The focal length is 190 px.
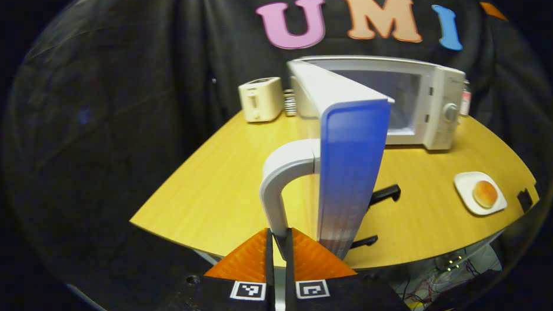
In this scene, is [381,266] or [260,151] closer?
[381,266]

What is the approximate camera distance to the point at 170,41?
531 mm

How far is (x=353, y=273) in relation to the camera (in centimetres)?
7.6

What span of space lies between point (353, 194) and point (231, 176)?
0.379 metres

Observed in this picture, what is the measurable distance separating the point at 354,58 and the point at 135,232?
82.6 centimetres

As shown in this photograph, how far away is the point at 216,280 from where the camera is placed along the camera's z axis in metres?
0.066

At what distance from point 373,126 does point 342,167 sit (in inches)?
1.07

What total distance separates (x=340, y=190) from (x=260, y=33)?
860mm

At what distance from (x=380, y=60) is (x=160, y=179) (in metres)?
0.777

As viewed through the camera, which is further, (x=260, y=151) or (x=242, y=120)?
(x=242, y=120)

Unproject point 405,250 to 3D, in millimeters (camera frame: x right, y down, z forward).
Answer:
(182, 156, 188)

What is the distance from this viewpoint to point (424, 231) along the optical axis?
20.2cm

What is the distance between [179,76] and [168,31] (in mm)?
245

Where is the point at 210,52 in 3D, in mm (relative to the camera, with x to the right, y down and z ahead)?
(-321, -564, 744)

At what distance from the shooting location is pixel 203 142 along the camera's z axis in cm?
83.9

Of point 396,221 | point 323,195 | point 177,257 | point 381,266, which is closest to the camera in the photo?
point 323,195

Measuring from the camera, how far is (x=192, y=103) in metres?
0.749

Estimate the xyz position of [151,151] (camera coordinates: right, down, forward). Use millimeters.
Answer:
(-445, -12, 564)

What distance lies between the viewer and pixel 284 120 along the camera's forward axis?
694mm

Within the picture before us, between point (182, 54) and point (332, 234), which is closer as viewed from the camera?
point (332, 234)

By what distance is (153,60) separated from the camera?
49.8 cm

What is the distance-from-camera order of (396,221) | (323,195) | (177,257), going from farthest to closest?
(177,257) → (396,221) → (323,195)

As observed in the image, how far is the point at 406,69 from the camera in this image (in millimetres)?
258
